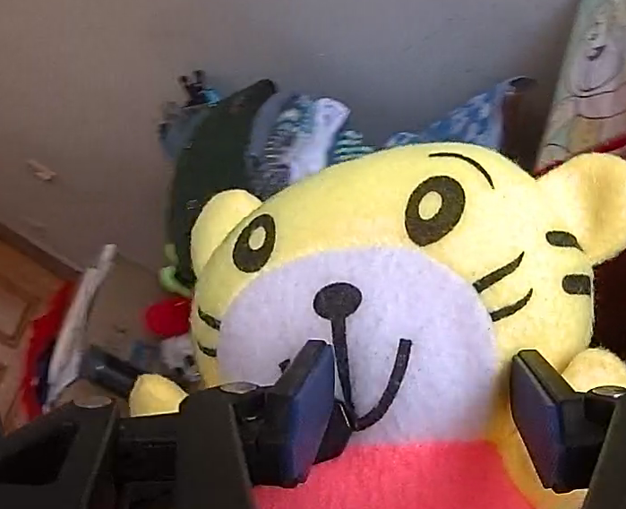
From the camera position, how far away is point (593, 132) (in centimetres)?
44.2

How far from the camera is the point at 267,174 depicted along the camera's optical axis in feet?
2.45

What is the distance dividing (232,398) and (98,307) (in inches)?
48.78

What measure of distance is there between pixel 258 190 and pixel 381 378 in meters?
0.62

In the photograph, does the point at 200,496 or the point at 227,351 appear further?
the point at 227,351

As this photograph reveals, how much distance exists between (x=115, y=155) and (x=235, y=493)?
1417mm

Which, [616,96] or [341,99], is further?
[341,99]

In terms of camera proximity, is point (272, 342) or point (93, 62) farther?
point (93, 62)

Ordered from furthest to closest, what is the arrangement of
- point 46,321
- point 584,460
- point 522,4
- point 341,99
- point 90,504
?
point 46,321
point 341,99
point 522,4
point 584,460
point 90,504

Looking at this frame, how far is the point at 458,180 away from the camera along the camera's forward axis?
14.5cm

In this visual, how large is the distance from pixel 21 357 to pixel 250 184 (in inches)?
79.37

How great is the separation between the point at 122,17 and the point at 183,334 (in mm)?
509

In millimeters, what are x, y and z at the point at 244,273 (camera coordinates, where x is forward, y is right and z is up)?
(163, -17, -5)

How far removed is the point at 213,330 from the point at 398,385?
0.05 m

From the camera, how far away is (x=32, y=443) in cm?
8.2

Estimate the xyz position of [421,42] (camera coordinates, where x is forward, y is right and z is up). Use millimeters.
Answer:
(759, 125, 251)

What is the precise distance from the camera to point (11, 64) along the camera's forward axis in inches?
48.87

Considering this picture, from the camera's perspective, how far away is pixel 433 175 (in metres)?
0.15

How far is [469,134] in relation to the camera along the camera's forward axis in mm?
650

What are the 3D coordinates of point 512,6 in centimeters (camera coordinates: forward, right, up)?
(65.2, 20.6, 26.2)

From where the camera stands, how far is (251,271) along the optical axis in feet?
0.53

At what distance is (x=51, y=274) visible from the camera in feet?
8.14

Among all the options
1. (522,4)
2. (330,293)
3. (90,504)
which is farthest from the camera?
(522,4)
